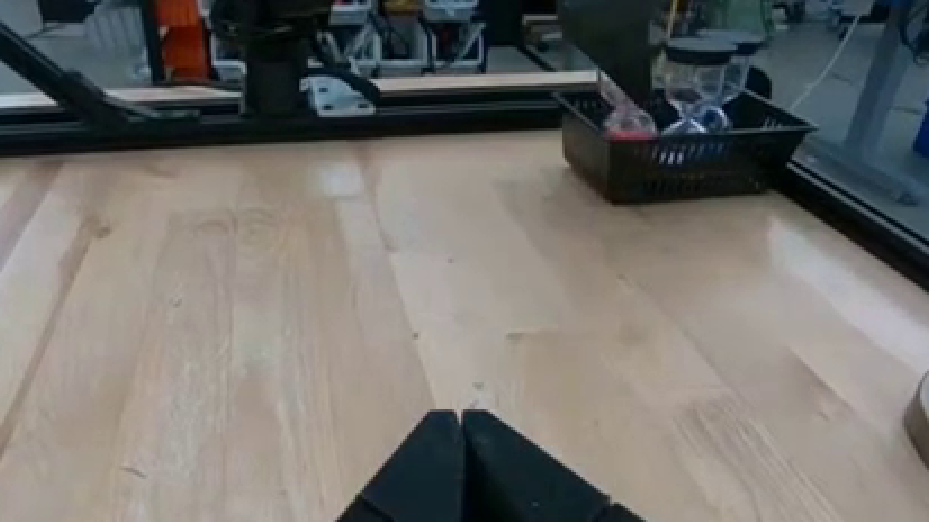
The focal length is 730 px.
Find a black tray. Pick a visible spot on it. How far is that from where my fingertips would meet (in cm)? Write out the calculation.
Where the fingertips would meet: pixel (456, 438), depth: about 10.9 cm
Black tray: pixel (669, 167), depth: about 50.7 cm
Forward = object depth - fingertip depth = 50.7 - 10.9 = 39.8 cm
Right of the fingertips: about 18.8 cm
Down from the fingertips: about -12.1 cm
Straight-line distance = sqrt(forward^2 + right^2 + down^2) = sqrt(39.8^2 + 18.8^2 + (-12.1)^2) = 45.6 cm
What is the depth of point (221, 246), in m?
0.47
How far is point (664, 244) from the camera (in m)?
0.47
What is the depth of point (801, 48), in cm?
403.1
